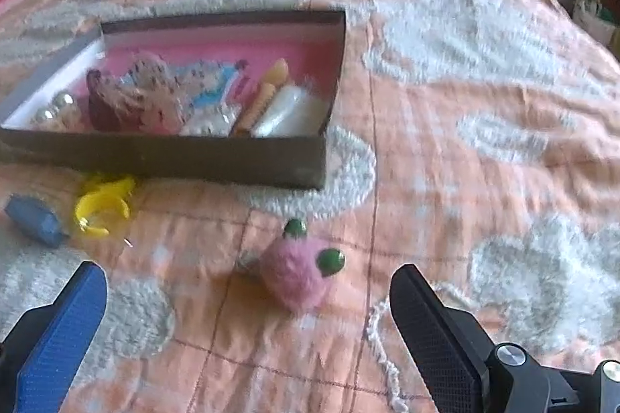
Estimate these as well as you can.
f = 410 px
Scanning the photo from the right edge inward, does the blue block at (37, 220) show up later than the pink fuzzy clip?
yes
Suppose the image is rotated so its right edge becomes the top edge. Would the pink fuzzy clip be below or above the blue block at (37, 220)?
above
